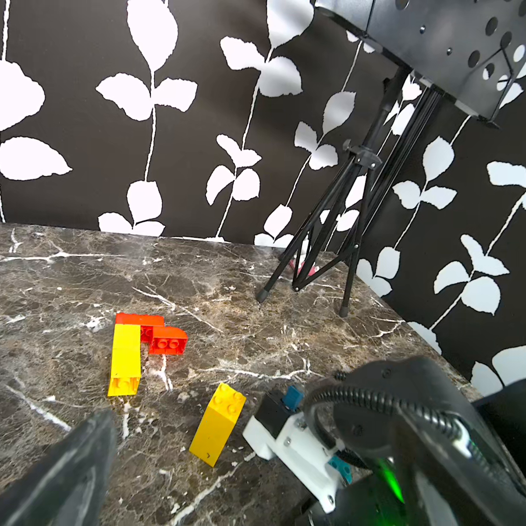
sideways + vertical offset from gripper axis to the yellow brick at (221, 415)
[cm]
2.5 centimeters left and 17.2 centimeters down.
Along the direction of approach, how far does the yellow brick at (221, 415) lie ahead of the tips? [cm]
12.8 centimeters.
